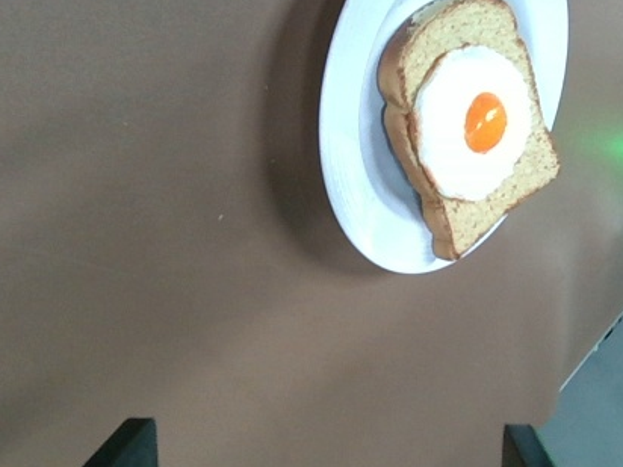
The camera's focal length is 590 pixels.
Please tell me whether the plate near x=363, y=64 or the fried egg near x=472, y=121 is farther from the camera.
fried egg

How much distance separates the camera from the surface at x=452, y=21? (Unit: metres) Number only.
0.323

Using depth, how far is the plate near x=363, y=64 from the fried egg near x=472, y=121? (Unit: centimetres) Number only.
8.3

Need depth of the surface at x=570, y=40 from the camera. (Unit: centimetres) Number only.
45.2

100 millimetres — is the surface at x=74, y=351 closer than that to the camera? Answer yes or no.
No.

